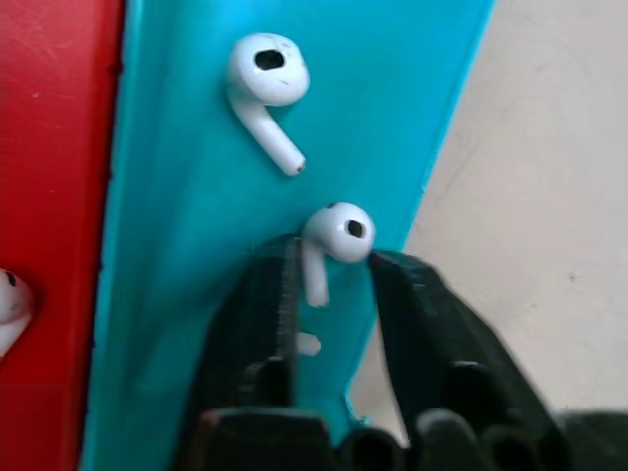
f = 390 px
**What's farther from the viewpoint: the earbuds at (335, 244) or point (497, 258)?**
point (497, 258)

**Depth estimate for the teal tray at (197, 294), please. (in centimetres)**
about 10.0 centimetres

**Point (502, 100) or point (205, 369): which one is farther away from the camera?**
point (502, 100)

